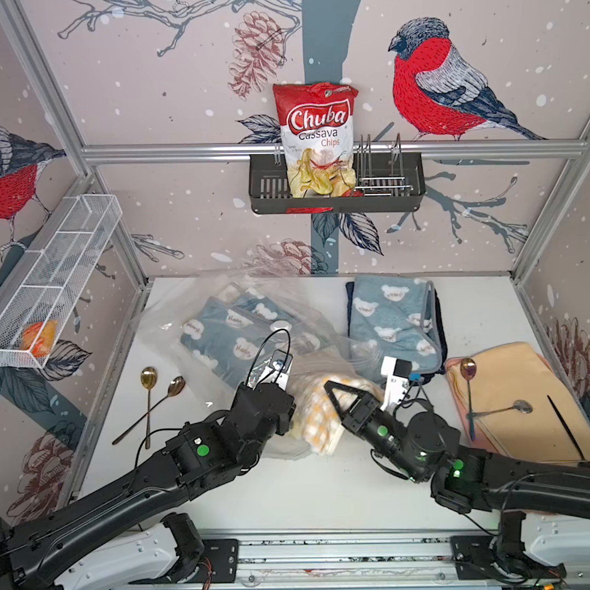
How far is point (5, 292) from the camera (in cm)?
71.1
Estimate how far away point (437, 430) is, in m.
0.53
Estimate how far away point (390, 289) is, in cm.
112.7
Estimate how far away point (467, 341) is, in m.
1.08
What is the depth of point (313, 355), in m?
0.95
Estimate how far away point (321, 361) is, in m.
0.94
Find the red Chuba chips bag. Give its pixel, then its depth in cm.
(315, 117), 83.1 cm
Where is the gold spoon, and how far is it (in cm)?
(149, 376), 99.5 cm
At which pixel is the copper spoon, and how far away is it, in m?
(176, 384), 0.981 m
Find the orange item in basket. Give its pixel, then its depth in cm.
(40, 337), 67.6 cm
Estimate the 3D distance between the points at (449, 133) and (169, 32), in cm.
65.5
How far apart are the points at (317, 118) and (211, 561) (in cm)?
90.0
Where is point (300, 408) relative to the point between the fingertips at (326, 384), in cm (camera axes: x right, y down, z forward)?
-4.6, 4.2, 0.1
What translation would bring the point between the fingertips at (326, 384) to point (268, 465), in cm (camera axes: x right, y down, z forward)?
-11.9, 21.2, 18.1
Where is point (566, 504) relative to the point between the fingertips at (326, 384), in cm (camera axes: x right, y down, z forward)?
28.1, 10.7, -20.3
